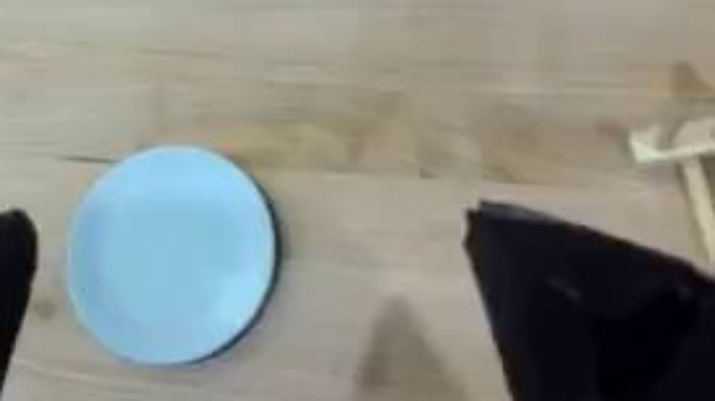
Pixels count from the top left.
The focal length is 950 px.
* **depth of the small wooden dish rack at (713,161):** 458mm
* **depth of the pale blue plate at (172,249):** 486mm
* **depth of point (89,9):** 533mm
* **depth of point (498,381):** 454mm
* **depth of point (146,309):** 481mm
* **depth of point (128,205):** 496mm
